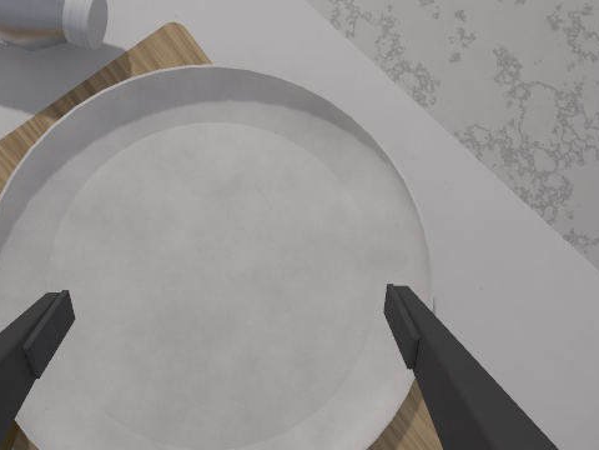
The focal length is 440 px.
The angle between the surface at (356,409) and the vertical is 64°.
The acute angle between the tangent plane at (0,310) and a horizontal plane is 39°.
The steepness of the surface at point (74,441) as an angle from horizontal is 33°.
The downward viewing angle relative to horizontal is 80°.
